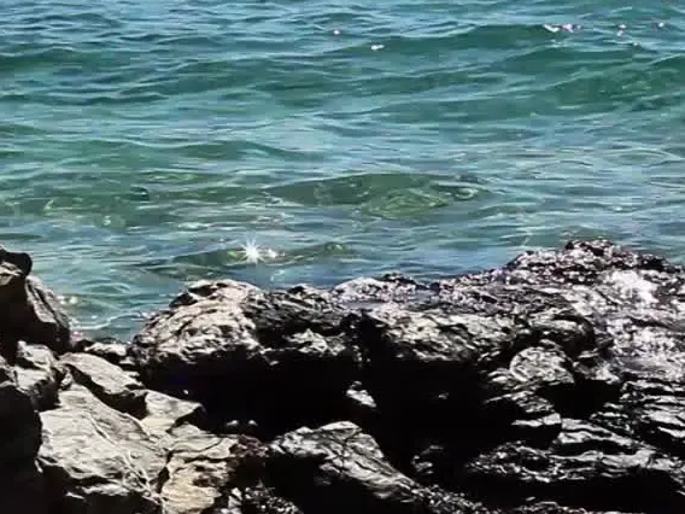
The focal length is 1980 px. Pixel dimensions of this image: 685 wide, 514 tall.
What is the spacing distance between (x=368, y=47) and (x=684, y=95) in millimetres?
4108

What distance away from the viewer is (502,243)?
15185mm

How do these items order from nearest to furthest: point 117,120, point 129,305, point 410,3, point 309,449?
point 309,449 → point 129,305 → point 117,120 → point 410,3

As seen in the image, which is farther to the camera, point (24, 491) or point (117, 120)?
point (117, 120)

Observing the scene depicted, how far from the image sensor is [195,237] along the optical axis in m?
15.5

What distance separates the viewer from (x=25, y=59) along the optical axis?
74.0 feet

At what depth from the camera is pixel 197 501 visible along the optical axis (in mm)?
8245

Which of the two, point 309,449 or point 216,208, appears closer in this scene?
point 309,449

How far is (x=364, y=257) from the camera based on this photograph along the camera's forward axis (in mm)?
14757

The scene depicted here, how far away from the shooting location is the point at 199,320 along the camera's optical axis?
10187mm

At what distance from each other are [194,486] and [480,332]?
2.29 m

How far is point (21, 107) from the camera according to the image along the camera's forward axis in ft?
67.1

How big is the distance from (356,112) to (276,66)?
2178 mm

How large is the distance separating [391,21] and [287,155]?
20.8 ft

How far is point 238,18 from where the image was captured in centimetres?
2450

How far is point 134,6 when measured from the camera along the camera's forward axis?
25.5m

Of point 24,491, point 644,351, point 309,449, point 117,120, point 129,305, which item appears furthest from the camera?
point 117,120

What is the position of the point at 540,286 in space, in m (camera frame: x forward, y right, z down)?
(12.09, 1.20, 0.18)

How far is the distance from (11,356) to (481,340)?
8.82 ft

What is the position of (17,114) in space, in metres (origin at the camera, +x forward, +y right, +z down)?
(20.18, -3.33, -1.47)

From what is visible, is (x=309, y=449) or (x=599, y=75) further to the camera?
(x=599, y=75)

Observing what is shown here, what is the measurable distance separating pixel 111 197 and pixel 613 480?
322 inches

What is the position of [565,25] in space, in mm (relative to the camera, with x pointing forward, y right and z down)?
(23252, 2571, -2675)
